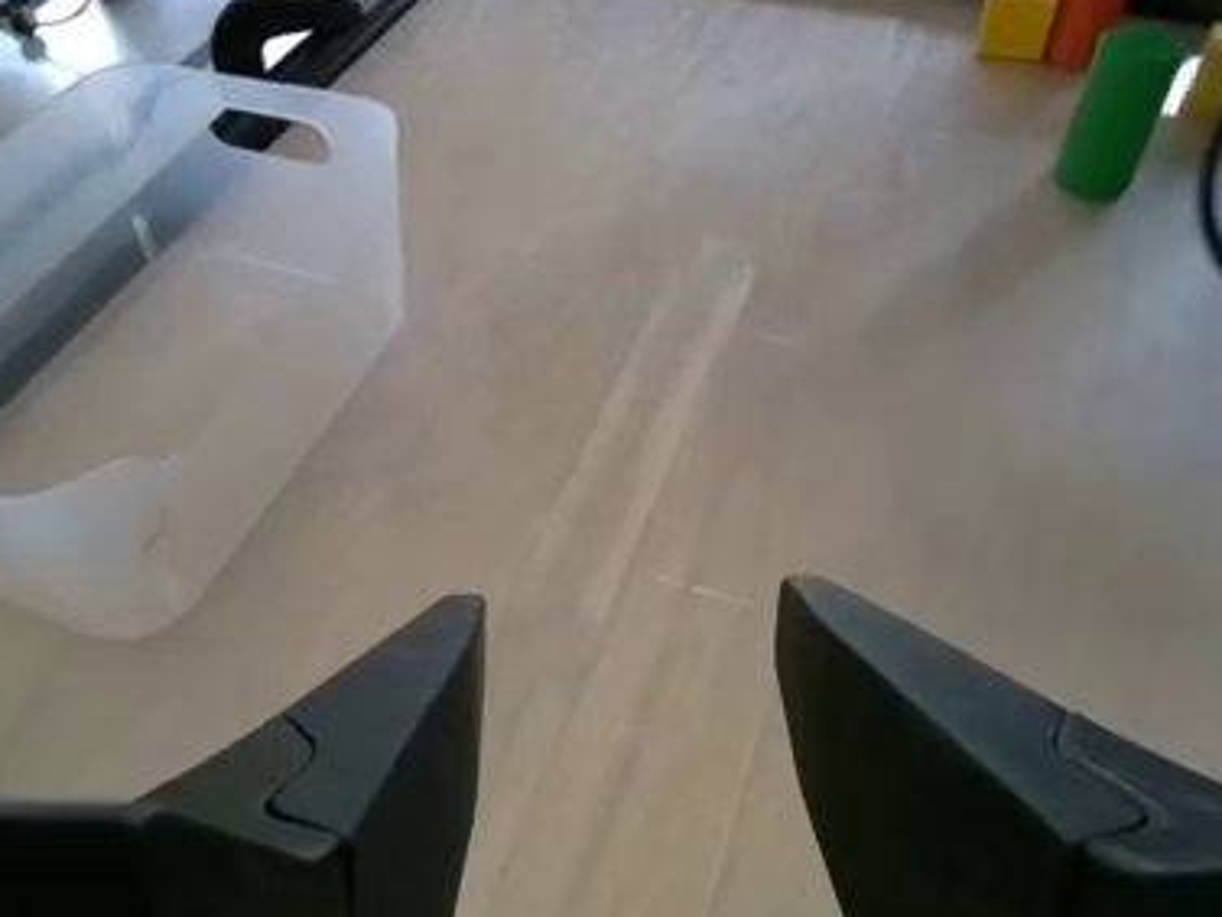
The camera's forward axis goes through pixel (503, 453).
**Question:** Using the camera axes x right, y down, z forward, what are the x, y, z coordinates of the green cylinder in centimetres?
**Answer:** 24.3, -15.3, 39.9

